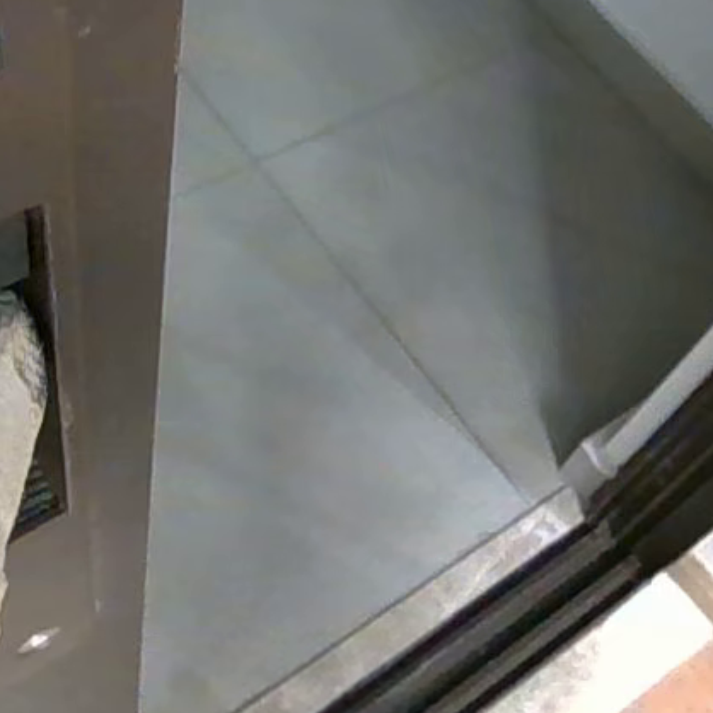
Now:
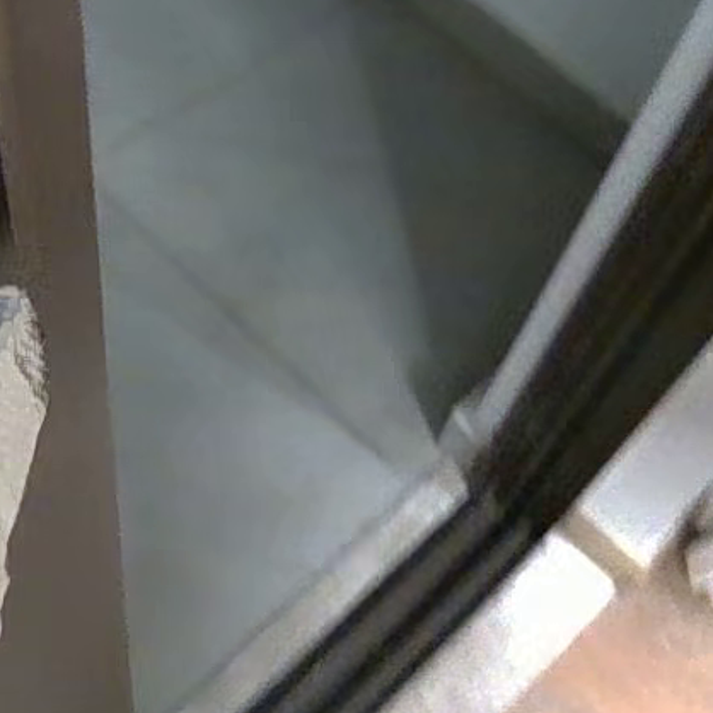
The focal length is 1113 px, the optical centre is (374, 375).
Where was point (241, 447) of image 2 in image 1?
[375, 444]
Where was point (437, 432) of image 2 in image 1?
[562, 460]
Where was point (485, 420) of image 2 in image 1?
[614, 454]
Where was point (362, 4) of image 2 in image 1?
[536, 44]
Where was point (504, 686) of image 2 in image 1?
[597, 707]
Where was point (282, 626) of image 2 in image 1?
[394, 618]
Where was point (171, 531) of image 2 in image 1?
[302, 512]
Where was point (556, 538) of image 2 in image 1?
[666, 577]
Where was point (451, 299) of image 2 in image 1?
[587, 335]
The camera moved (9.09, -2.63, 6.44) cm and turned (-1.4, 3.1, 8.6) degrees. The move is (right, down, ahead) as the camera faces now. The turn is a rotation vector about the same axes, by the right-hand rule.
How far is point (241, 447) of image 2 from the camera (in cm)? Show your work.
Same point in image 1: (375, 444)
Lens distortion: small
Corrected for the turn = (375, 444) rotated by (1.4, -3.1, -8.6) degrees = (323, 420)
Disparity in x = 323 - 241 = 82 px
Pixels from centre = 323 - 374 = -51 px
Depth = (focal length × move right - pixels from centre × move ahead) / disparity = (1113 × 9.09 - (-51) × 6.44) / 82 = (10117.17 - (-328.44)) / 82 = 10445.61 / 82 = 127.4 cm
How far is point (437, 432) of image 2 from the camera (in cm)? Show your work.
Same point in image 1: (562, 460)
Lens distortion: small
Corrected for the turn = (562, 460) rotated by (1.4, -3.1, -8.6) degrees = (509, 408)
Disparity in x = 509 - 437 = 72 px
Pixels from centre = 509 - 374 = 135 px
Depth = (focal length × move right - pixels from centre × move ahead) / disparity = (1113 × 9.09 - 135 × 6.44) / 72 = (10117.17 - 869.4) / 72 = 9247.77 / 72 = 128.4 cm
